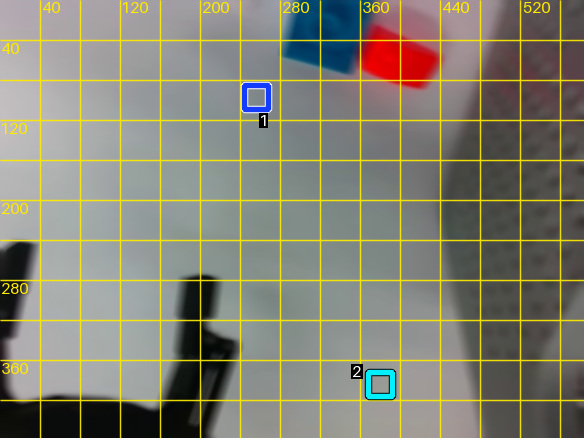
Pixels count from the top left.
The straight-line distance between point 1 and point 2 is 21.2 cm.
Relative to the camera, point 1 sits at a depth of 26.6 cm.
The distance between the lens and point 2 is 37.0 cm.
